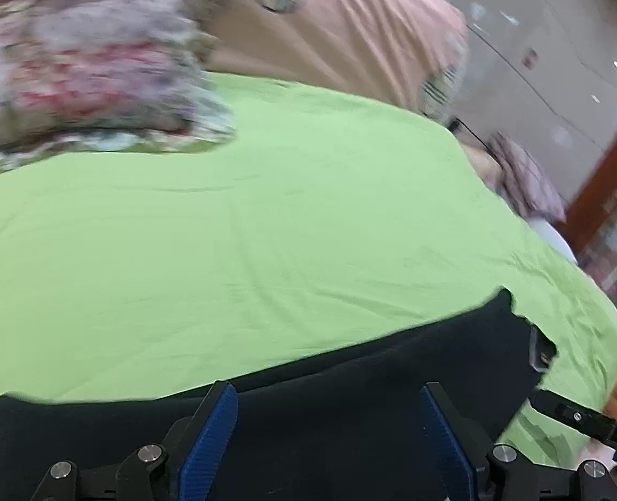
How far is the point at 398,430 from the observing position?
0.197 m

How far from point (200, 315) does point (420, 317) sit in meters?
0.189

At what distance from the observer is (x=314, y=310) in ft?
0.899

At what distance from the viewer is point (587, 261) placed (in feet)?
5.497

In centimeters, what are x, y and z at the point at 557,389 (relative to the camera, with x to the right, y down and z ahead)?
(28.2, 14.7, 27.4)

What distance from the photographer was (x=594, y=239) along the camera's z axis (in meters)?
1.562

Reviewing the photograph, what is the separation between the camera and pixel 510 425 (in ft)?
0.742

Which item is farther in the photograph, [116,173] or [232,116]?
[232,116]

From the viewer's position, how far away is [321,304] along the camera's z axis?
0.279 m

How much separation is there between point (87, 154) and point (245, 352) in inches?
11.49

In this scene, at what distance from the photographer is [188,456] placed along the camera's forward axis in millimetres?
69

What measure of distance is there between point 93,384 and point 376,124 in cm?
63.7

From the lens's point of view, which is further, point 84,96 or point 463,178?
point 463,178

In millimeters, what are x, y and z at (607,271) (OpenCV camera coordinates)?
(2101, 49, 1657)

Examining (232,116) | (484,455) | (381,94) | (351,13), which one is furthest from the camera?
(381,94)

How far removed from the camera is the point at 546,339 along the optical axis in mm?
323

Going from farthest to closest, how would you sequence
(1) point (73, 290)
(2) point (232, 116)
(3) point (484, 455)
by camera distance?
(2) point (232, 116)
(1) point (73, 290)
(3) point (484, 455)

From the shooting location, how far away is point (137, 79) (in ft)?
1.104

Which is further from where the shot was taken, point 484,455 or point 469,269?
point 469,269

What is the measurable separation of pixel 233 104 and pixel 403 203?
0.298 m

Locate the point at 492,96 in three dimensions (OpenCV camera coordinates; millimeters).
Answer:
(816, -741, 1246)

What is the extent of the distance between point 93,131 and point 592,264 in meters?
2.633

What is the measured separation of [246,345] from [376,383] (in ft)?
0.329
